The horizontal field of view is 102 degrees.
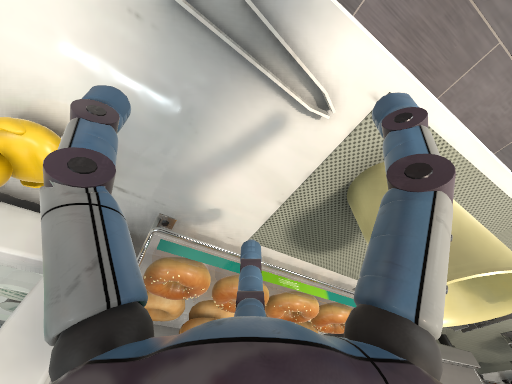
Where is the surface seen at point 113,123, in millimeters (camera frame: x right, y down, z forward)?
(-59, -28, 86)

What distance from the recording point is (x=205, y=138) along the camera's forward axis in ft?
0.73

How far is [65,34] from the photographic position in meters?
0.17

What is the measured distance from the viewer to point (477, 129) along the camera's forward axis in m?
1.18

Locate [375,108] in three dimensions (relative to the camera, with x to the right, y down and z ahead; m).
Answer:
(0.061, -0.043, 0.106)

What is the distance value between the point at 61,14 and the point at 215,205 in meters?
0.22

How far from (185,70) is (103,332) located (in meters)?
0.20

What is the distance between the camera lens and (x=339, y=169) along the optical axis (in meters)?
0.25

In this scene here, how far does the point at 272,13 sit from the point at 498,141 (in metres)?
1.79

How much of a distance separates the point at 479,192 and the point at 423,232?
33.2 centimetres

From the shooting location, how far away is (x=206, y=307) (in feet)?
1.26

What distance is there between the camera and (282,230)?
12.67 inches

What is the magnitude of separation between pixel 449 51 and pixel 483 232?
48.82 inches

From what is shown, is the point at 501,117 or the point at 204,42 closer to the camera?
the point at 204,42

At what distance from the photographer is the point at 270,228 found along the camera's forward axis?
1.045 feet

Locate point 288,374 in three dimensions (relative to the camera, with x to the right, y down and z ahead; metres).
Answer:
(0.004, 0.022, 0.025)

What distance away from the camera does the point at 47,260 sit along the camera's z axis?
49 millimetres

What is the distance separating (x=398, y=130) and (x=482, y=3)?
4.424ft

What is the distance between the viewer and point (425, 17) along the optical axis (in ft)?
2.82

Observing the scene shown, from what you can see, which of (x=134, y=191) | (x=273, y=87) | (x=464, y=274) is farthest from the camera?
(x=134, y=191)

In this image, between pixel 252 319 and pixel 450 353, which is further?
pixel 450 353

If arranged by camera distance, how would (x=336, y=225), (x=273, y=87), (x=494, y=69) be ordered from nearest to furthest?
1. (x=273, y=87)
2. (x=336, y=225)
3. (x=494, y=69)

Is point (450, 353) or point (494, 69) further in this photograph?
point (494, 69)
